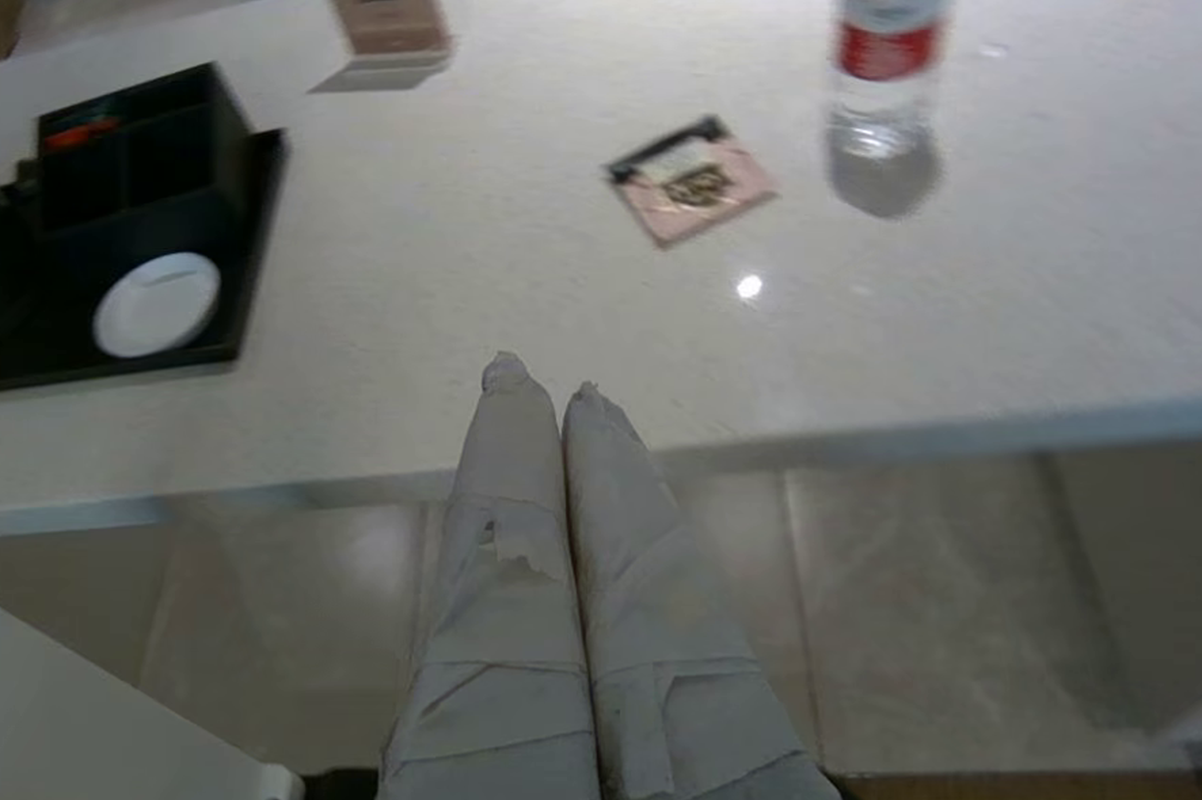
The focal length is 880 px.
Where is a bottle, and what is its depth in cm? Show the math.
Pixel: (904, 49)
Endpoints: (835, 65), (935, 74)
Span in pixels = √((935 - 835)² + (74 - 65)²) = 100 px
Actual span ≈ 6.1 cm
Distance = focal length · actual span / span in pixels = 880 · 6.1 / 100 = 53.7 cm
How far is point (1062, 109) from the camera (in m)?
0.567
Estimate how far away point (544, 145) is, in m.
0.680
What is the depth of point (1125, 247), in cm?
50.9
